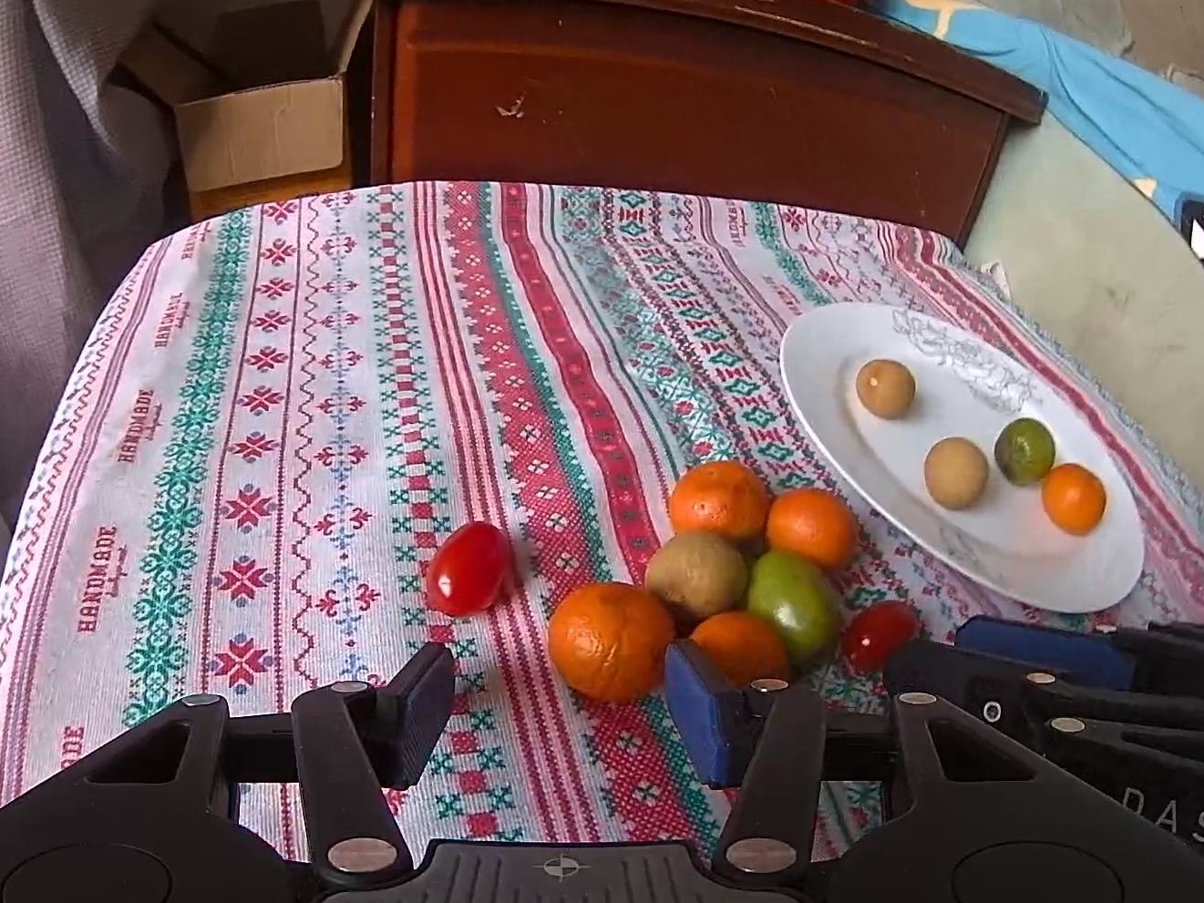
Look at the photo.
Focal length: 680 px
Q: I'd like to know which is nearer the camera: the patterned cloth @ 316,384 or the cherry tomato @ 468,569.
A: The cherry tomato
Q: Quick one: the green fruit @ 792,594 or the tan round fruit @ 954,470, which is farther out from the camera?
A: The tan round fruit
Q: Hey, how wide's the cherry tomato @ 468,569?
A: 2.0 cm
